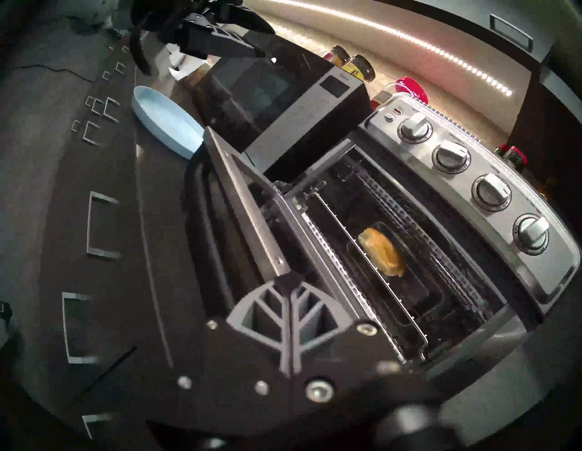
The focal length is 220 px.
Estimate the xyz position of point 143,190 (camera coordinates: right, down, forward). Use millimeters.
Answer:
(-148, -30, 214)

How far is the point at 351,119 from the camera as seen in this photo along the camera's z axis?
39.6 cm

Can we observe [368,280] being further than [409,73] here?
No

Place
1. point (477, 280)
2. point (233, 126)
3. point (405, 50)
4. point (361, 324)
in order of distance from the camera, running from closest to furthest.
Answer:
point (361, 324)
point (477, 280)
point (233, 126)
point (405, 50)

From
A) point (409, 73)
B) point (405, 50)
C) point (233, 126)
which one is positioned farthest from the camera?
point (409, 73)

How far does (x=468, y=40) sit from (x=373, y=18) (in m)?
0.386

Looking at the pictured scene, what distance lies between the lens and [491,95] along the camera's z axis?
0.478 m

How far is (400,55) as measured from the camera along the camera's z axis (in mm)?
709

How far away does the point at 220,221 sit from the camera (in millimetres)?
200

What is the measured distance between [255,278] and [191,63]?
877 millimetres

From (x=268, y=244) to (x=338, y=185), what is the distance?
0.247 meters

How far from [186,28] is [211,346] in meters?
0.281

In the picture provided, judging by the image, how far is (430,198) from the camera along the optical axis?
0.285 metres

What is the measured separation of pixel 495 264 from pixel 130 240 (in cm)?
39.8

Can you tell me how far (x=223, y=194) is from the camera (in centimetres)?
21.1

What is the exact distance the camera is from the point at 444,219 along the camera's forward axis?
0.886ft

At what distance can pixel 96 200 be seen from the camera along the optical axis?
0.905 feet

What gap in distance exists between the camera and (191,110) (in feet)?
1.899

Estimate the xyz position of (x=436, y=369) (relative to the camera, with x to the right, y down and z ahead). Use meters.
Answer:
(0.174, 0.176, 0.220)

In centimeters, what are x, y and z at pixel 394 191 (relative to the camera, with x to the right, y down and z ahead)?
(16.1, -4.3, 32.7)

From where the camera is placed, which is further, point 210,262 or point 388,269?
point 388,269

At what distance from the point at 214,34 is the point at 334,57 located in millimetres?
633

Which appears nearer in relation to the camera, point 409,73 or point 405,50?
point 405,50
